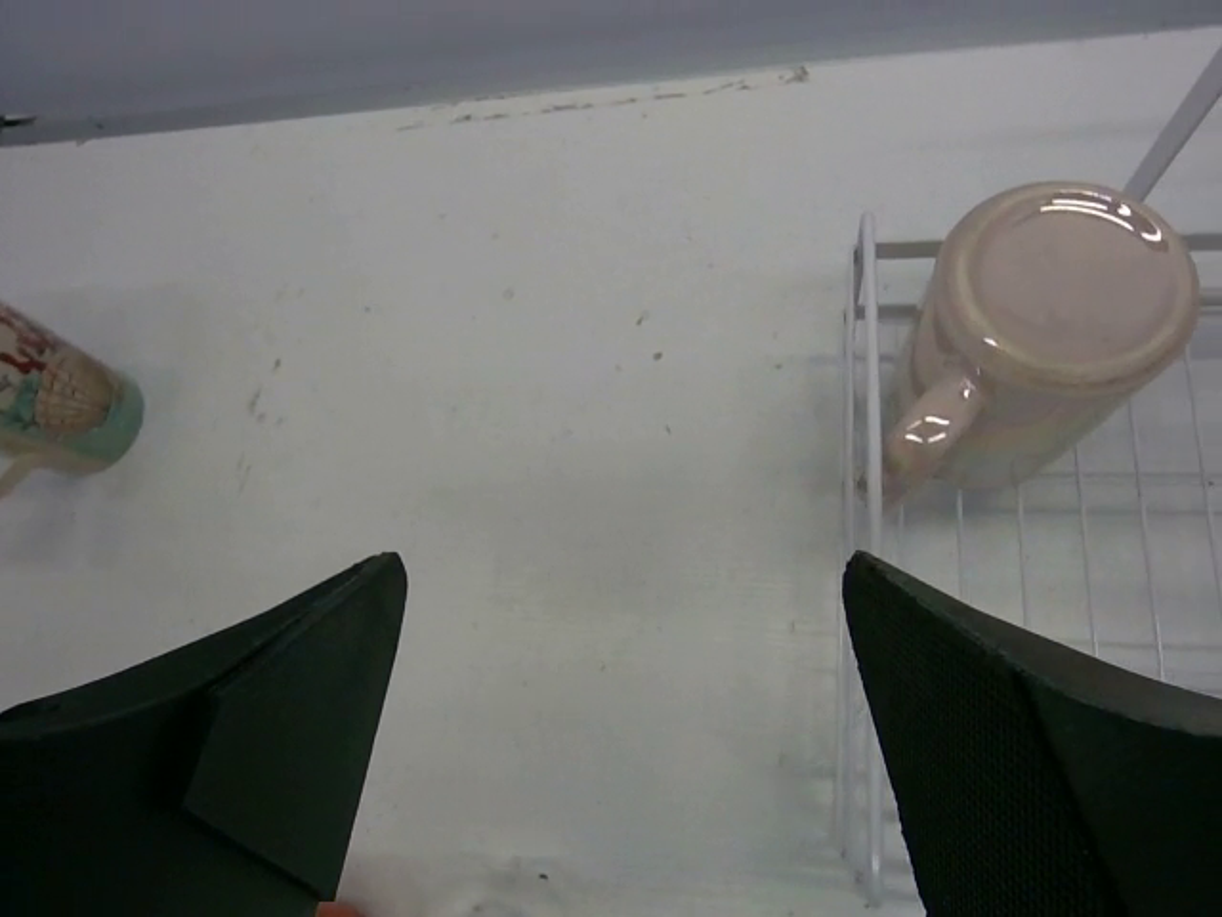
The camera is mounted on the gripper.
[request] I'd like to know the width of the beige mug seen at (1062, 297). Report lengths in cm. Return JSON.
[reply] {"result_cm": 11.8}
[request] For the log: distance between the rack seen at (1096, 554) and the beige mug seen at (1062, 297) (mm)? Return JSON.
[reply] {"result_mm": 181}
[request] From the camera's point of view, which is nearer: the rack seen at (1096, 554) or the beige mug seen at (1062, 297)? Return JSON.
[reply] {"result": "beige mug"}
